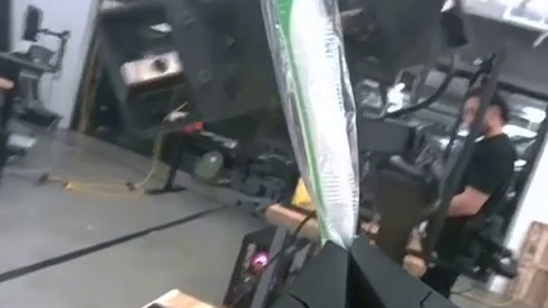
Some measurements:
Please verify whether the lens is less than 3 meters from the spot at pixel (263, 196).

no

Please verify whether the lens is less than 0.3 meters from the spot at pixel (394, 222).

no

Please verify whether the lens is less than 2 meters from the spot at pixel (207, 243).

no

Please verify whether the lens is less than 10 meters from the spot at pixel (62, 23).

yes

